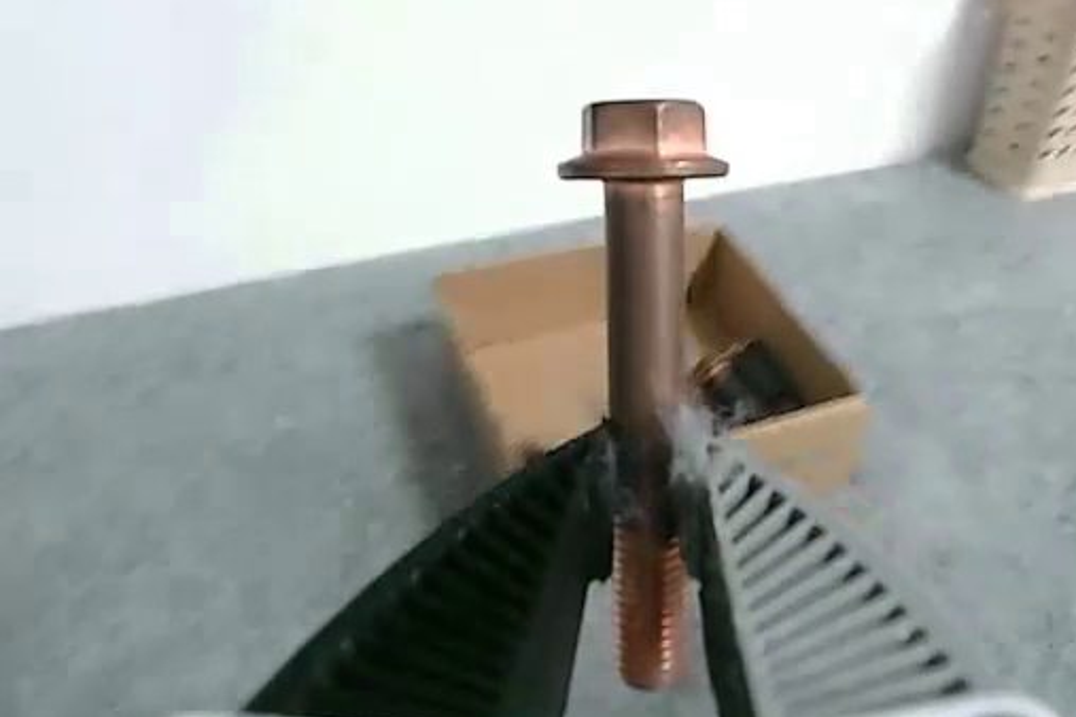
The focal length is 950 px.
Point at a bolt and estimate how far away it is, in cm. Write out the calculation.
Location: (644, 306)
Endpoints: (643, 100), (643, 688)
Size in pixels = 688 - 100 = 588 px
Real size ≈ 8.0 cm
Depth = focal length × real size / size in pixels = 950 × 8.0 / 588 = 12.9 cm
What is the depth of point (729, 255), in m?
0.50
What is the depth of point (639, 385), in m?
0.12
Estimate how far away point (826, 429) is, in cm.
40.4
